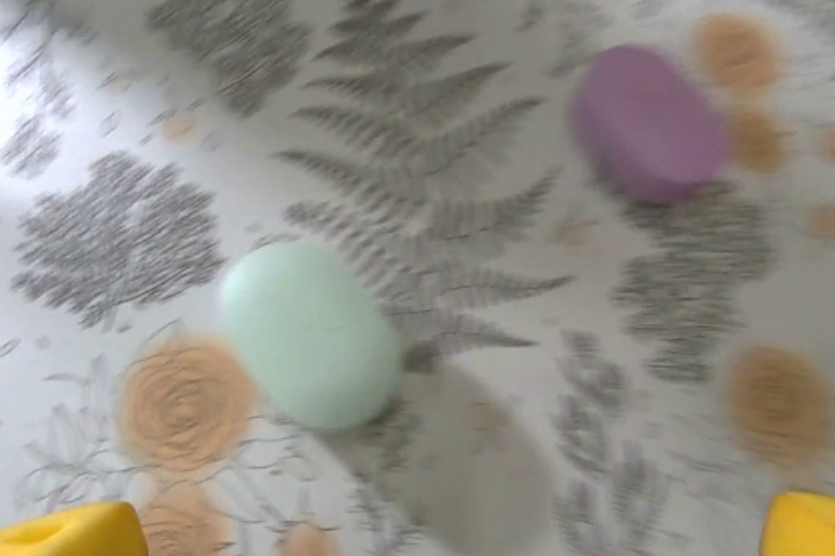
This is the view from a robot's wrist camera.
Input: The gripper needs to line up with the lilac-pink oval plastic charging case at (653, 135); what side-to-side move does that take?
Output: I'd say 2.8 inches to the right.
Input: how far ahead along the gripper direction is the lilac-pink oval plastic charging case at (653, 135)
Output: About 5.7 inches, forward only.
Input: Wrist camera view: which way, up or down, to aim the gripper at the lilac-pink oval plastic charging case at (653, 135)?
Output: It has to go up to point at the lilac-pink oval plastic charging case at (653, 135).
